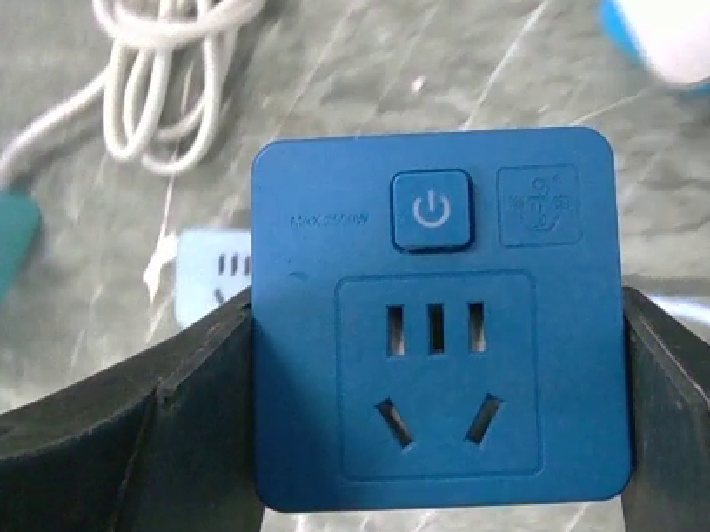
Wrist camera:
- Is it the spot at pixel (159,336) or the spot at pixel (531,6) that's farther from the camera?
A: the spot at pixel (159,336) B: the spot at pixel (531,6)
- A
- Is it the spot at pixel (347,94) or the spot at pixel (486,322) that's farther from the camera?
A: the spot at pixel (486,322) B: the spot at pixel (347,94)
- B
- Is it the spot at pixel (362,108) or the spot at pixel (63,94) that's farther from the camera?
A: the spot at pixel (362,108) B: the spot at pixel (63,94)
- B
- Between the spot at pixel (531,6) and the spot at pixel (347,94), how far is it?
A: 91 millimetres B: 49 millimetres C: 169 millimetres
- A
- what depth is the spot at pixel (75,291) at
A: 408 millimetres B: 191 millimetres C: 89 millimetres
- A
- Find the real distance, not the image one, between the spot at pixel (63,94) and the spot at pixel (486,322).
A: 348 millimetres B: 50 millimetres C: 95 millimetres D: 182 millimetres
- A
